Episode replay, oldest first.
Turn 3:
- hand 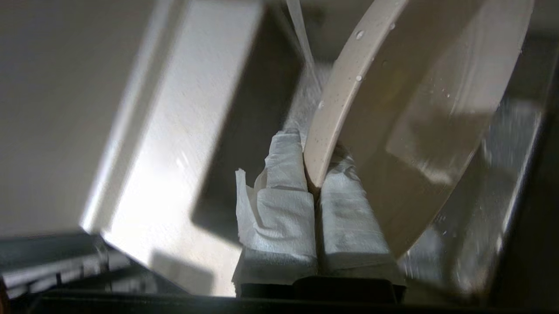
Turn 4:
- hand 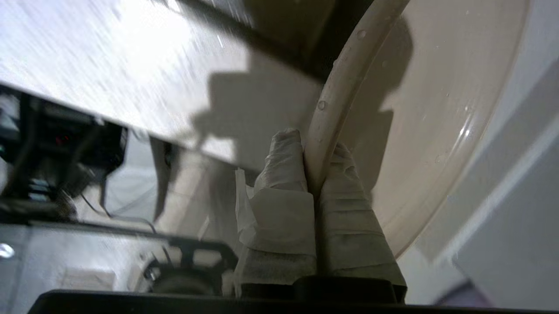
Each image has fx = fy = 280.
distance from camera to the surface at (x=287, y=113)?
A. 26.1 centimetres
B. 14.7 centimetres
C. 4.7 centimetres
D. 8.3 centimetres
A
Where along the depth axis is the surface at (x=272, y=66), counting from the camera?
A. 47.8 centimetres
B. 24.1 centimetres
B
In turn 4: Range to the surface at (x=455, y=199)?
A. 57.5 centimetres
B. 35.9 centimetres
B
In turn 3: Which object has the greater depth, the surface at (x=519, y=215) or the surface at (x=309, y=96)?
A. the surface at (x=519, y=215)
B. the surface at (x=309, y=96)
B
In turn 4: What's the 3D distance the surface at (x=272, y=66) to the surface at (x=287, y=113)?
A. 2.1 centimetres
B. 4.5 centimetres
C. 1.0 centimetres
B
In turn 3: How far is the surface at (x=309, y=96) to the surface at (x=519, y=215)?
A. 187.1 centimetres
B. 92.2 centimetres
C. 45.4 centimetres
C
